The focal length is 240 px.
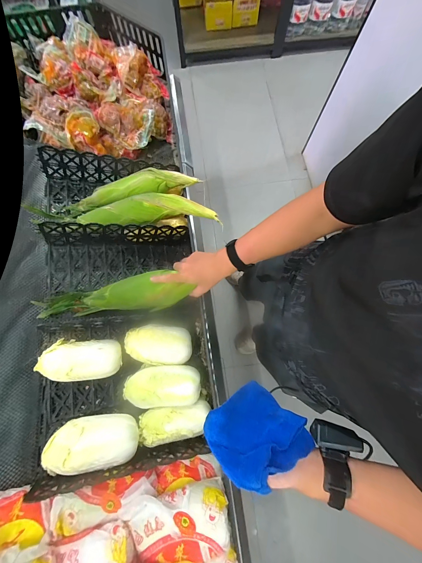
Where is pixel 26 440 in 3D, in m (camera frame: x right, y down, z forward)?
(-0.395, 0.339, 0.510)

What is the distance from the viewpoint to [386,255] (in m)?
0.23

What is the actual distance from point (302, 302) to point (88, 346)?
463mm

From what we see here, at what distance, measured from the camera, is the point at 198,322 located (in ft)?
2.38

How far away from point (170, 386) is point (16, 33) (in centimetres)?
139.5

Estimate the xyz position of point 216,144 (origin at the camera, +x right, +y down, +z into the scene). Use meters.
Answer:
(0.051, -1.187, 2.060)

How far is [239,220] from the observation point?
156.5 cm

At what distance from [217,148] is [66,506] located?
7.514ft

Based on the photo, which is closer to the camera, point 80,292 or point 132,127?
point 80,292

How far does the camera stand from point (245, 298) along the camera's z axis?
1.41 m

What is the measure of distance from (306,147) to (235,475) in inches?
82.00

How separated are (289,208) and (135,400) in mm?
521

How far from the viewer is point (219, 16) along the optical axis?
1.71m

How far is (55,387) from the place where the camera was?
1.819ft

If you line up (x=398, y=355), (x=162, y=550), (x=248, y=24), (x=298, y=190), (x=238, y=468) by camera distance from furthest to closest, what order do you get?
(x=248, y=24)
(x=298, y=190)
(x=162, y=550)
(x=238, y=468)
(x=398, y=355)

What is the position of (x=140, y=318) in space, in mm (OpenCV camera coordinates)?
(-198, 104, 671)

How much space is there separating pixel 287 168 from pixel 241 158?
1.865 feet

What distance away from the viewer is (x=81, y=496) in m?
0.44

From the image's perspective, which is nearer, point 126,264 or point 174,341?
point 174,341

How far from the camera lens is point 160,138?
874 millimetres

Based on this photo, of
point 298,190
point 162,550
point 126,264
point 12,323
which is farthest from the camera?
point 298,190

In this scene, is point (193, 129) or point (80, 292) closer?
point (80, 292)

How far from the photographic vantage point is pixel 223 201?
61.34 inches
